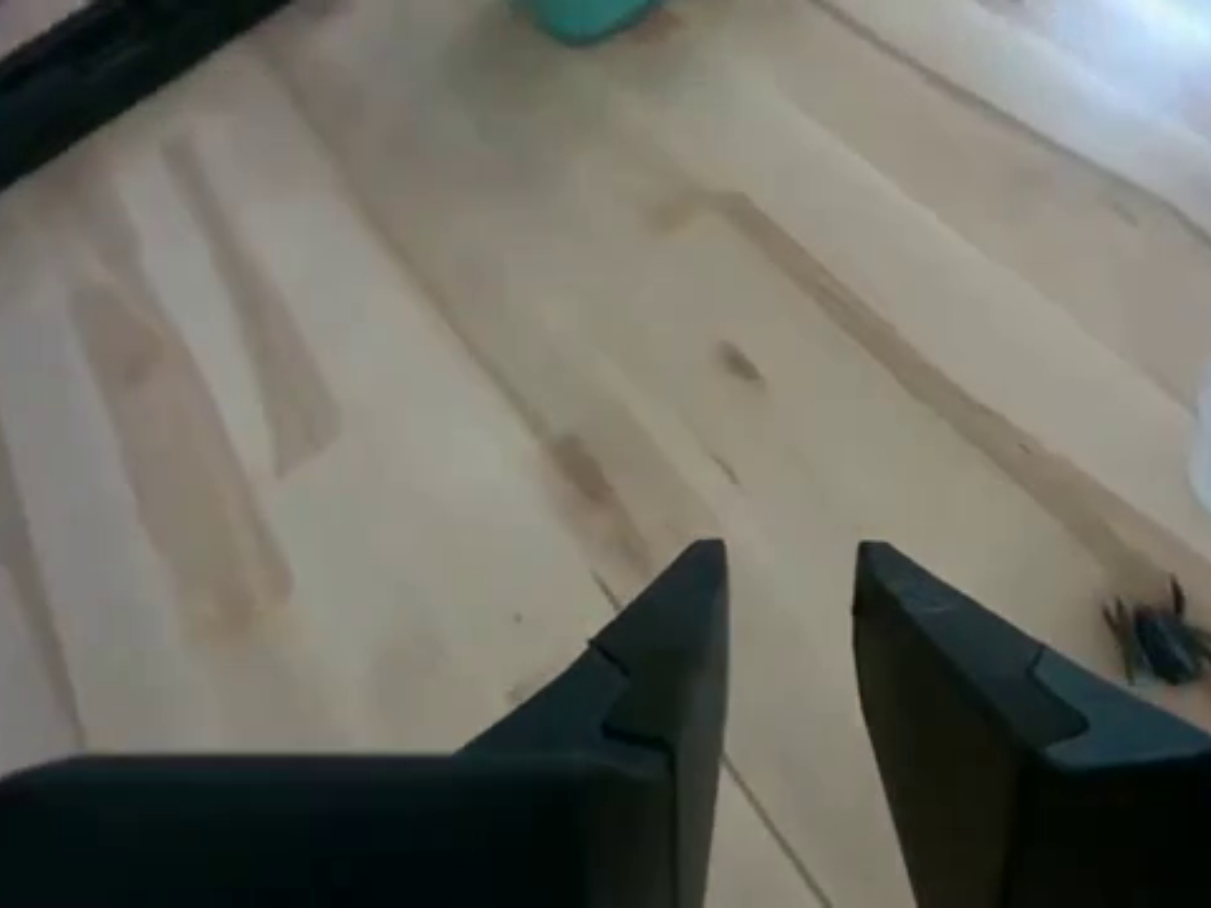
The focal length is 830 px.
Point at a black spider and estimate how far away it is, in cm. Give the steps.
Position in the image: (1169, 646)
Endpoints: (1123, 656), (1204, 628)
Size in pixels = √((1204 - 1123)² + (656 - 628)²) = 86 px
Actual size ≈ 2.3 cm
Depth = focal length · actual size / size in pixels = 830 · 2.3 / 86 = 22.2 cm
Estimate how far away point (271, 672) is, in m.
0.277
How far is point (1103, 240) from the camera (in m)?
0.281
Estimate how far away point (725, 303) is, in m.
0.303
